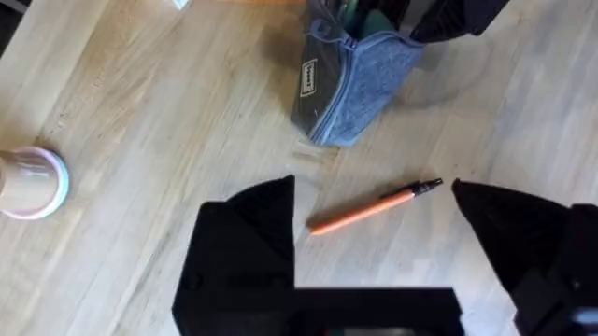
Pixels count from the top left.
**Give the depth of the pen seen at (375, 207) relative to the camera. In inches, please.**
14.2

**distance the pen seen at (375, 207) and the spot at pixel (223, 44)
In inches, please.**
10.0

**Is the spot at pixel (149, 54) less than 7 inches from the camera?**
No

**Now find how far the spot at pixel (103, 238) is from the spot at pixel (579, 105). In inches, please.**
21.4

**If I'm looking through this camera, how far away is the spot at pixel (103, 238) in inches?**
14.9

